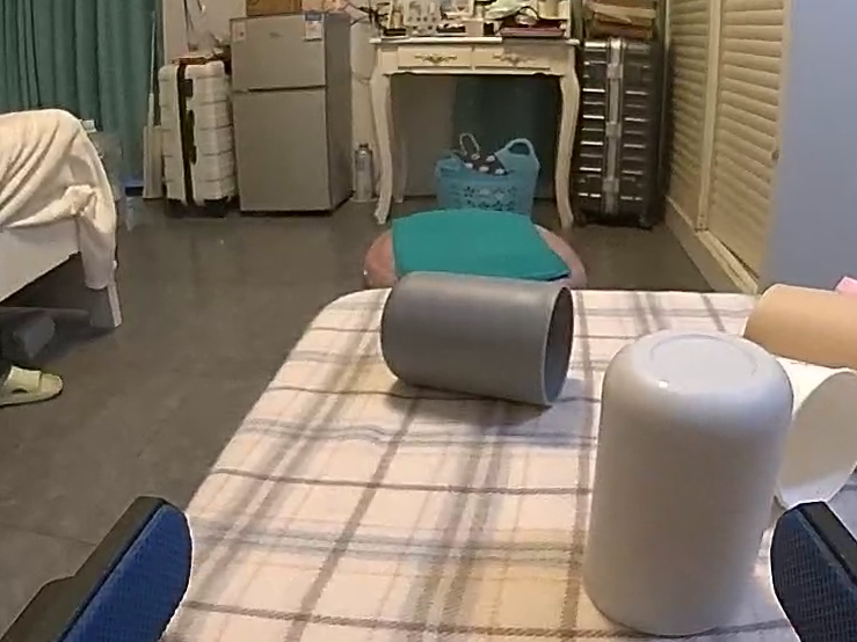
How wide should I open the fingers to get around the grey cup at x=462, y=333?
6.6 centimetres
wondering how long the grey cup at x=462, y=333 is
11.6 centimetres
Which is closer to the camera if you compare the white paper cup at x=829, y=428 and the grey cup at x=462, y=333?
the white paper cup
Measure how far the white paper cup at x=829, y=428 and the grey cup at x=462, y=333 are from each other.
20.2 centimetres
